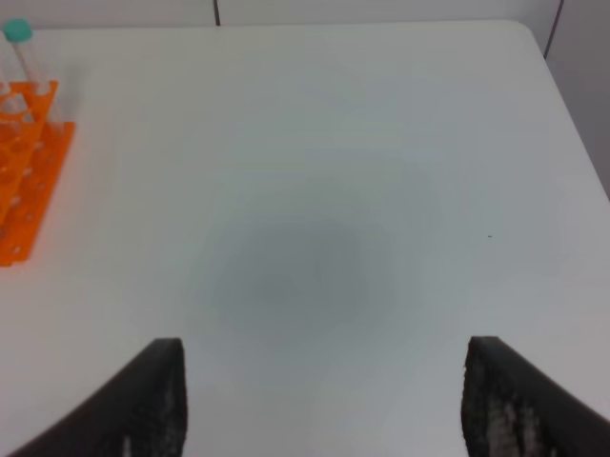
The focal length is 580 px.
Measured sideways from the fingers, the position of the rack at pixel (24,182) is 22.3 cm left.
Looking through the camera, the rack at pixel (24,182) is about 48.0 cm away.
